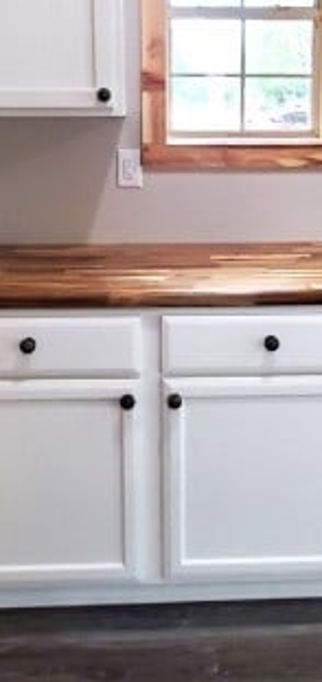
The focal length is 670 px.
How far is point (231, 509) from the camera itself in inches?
71.5

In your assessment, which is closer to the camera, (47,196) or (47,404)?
(47,404)

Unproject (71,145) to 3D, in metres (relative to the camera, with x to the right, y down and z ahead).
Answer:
(-0.28, -0.62, 2.05)

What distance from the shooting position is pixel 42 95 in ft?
5.64

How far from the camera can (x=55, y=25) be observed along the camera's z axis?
1659 mm

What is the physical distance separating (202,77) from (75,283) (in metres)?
0.87

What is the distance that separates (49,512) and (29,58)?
117cm

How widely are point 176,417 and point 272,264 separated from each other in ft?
1.69

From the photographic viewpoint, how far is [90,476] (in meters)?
1.79

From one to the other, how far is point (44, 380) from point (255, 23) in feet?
4.24

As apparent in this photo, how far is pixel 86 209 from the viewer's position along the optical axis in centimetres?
213

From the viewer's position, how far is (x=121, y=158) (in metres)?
2.07

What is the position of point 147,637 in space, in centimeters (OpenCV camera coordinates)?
(-3, 72, 184)

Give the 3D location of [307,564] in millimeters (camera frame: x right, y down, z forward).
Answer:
(391, 564, 1860)

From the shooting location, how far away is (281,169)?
2.07 meters

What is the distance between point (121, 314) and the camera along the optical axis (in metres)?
1.66

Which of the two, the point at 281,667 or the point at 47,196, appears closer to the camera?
the point at 281,667

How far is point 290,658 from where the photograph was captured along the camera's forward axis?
1749 millimetres

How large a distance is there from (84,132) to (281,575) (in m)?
1.39

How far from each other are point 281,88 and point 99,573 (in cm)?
153
